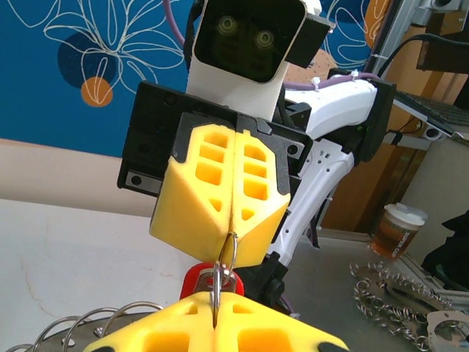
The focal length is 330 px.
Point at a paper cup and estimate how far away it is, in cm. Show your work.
Position in the image: (397, 230)
Endpoints: (387, 257), (408, 206)
Size in the image = √((408 - 387)² + (257 - 206)²) = 55 px
Actual size ≈ 13.9 cm
Distance from the camera = focal length · actual size / size in the image = 330 · 13.9 / 55 = 83.4 cm
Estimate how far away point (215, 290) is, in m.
0.089
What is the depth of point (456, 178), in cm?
222.2
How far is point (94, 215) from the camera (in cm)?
72.6
